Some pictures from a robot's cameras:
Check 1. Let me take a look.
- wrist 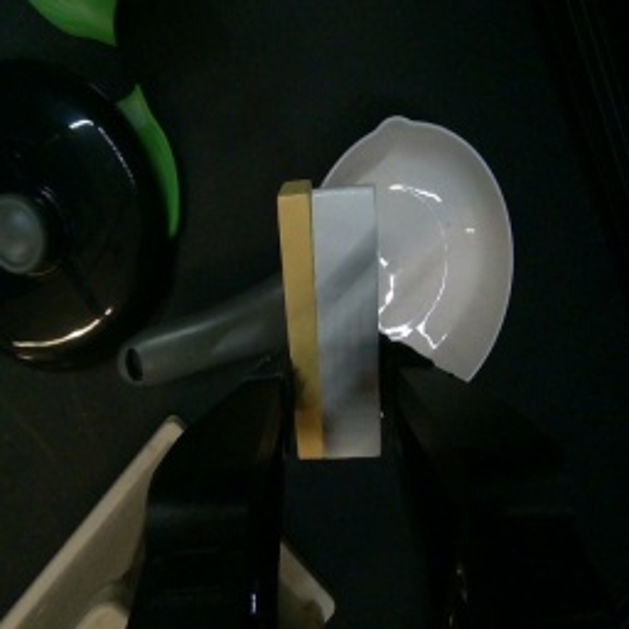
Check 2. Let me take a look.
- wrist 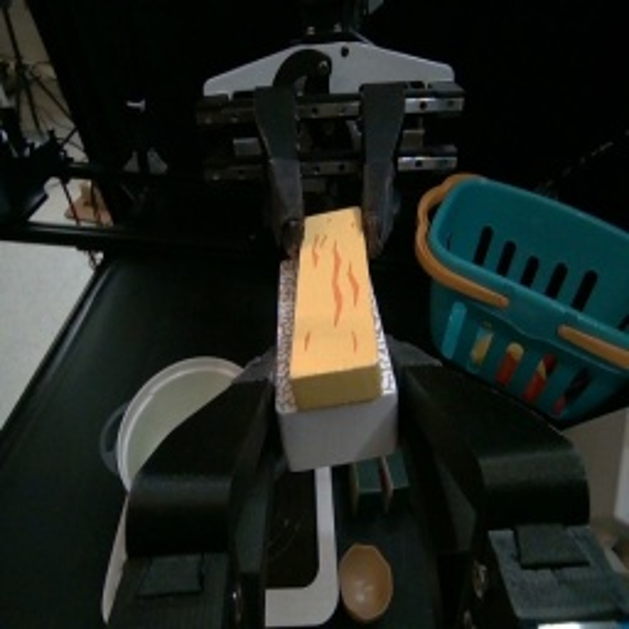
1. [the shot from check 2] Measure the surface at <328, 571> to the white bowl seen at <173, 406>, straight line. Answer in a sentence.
The estimated distance from the white bowl seen at <173, 406> to the surface at <328, 571> is 6.5 inches.
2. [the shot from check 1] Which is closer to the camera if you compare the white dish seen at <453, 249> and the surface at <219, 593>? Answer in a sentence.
Of the white dish seen at <453, 249> and the surface at <219, 593>, the one in front from the camera's view is the surface at <219, 593>.
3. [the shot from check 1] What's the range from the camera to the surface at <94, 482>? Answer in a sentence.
The surface at <94, 482> lies at roughly 9.3 inches from the camera.
